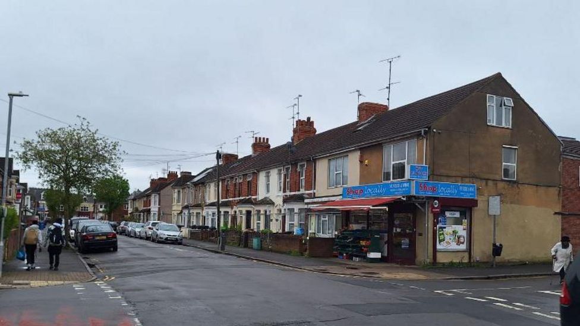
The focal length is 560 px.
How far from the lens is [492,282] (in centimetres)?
1884

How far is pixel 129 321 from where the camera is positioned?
9.76 meters

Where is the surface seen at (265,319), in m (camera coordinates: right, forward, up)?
(-0.43, 10.05, -2.82)

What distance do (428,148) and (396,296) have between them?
35.8ft

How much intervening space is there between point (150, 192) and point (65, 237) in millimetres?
45689

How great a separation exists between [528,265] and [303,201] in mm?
13331

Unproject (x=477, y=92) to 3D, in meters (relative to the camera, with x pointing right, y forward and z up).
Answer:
(8.47, 25.19, 3.17)

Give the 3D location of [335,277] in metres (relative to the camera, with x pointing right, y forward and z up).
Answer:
(1.57, 19.30, -3.95)

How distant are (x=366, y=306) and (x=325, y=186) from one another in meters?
19.8

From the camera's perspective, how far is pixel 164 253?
28.2 metres

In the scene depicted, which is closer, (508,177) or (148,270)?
(148,270)

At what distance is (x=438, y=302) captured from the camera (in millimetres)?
12992

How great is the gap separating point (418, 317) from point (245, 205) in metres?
31.9

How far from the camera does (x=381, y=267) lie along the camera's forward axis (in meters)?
22.9

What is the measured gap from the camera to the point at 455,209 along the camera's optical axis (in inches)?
950

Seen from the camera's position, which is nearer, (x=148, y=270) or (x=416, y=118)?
(x=148, y=270)

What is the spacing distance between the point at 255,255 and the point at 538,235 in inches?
538

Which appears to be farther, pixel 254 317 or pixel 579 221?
pixel 579 221

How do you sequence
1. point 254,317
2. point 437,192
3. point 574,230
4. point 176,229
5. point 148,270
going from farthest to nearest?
point 176,229, point 574,230, point 437,192, point 148,270, point 254,317

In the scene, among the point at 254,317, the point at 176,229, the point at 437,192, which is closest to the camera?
the point at 254,317

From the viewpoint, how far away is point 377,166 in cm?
2683

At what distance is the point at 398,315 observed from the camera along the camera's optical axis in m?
10.8

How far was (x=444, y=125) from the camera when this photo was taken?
24031mm
